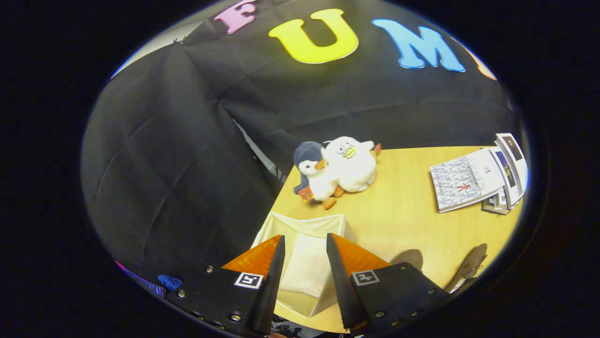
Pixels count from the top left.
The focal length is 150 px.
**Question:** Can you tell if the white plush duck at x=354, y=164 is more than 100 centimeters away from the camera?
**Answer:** No.

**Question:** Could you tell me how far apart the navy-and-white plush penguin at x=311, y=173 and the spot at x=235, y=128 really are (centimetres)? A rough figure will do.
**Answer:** About 66 centimeters.

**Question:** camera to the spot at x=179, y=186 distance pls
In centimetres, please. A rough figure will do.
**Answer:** Around 59 centimeters.

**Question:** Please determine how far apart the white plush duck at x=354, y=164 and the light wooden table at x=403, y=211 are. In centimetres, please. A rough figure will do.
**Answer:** Estimated: 22 centimeters.

